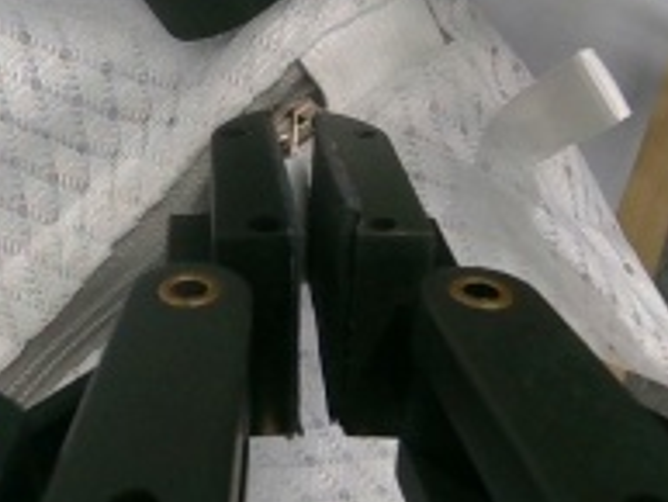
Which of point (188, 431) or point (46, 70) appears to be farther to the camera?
point (46, 70)

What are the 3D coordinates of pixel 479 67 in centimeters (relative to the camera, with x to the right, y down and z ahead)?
(3.2, -4.2, 17.2)

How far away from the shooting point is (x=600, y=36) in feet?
0.847

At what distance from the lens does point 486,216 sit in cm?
17.4

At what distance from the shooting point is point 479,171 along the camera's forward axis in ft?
0.569

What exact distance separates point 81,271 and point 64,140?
0.085 feet

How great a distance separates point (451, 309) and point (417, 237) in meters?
0.011

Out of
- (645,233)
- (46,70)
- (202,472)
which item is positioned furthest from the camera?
(645,233)

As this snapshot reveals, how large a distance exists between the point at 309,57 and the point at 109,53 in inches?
1.56

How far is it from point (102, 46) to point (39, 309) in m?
0.052

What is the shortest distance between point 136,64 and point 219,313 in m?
0.086

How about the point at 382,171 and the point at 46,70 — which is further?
the point at 46,70

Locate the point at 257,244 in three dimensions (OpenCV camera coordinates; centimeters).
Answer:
(-0.9, -0.1, 8.4)

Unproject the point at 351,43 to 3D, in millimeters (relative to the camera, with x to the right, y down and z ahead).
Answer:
(3, -42, 151)

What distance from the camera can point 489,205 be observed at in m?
0.174

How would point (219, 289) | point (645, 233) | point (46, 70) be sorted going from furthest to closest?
point (645, 233), point (46, 70), point (219, 289)

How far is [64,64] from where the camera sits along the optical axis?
13.6cm

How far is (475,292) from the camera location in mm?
80

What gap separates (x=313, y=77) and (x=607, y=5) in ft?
0.535

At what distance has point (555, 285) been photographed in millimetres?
180

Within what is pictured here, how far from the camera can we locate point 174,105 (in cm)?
14.4

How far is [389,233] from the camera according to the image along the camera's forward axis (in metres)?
0.082

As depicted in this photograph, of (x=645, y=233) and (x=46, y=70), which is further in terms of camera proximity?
(x=645, y=233)
